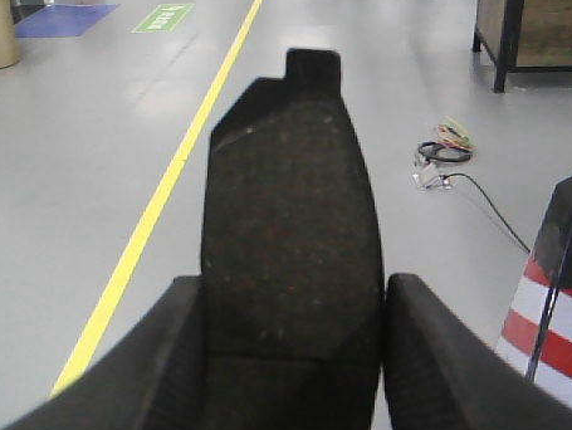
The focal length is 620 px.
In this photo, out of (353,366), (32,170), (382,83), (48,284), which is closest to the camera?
(353,366)

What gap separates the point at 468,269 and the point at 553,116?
1163mm

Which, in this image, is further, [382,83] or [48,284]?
[382,83]

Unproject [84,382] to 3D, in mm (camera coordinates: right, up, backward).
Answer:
(-26, -21, -82)

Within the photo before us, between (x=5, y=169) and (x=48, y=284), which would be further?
(x=5, y=169)

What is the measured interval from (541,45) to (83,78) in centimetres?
228.1

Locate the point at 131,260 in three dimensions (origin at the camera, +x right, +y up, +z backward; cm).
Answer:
(-45.6, -13.4, -185.8)

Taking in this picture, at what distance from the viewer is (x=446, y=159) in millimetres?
2290

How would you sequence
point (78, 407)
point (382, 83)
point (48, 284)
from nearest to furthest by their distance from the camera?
point (78, 407), point (48, 284), point (382, 83)

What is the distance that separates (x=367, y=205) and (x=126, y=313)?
5.315ft

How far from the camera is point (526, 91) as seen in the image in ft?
9.201

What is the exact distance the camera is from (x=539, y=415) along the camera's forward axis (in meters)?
0.075

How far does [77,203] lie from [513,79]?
205.3 centimetres

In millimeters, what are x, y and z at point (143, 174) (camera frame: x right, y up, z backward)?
(-529, 152, -2318)

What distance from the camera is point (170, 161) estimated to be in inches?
94.24

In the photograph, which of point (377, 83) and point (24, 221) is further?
point (377, 83)

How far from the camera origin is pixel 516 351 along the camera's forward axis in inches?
41.40

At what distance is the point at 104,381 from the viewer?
8.2cm

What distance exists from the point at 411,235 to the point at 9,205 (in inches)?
54.10

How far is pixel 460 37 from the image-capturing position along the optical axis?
3533mm

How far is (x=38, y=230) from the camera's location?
2039 mm

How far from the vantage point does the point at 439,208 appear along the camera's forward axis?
79.94 inches

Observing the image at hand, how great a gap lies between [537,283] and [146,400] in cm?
99.2
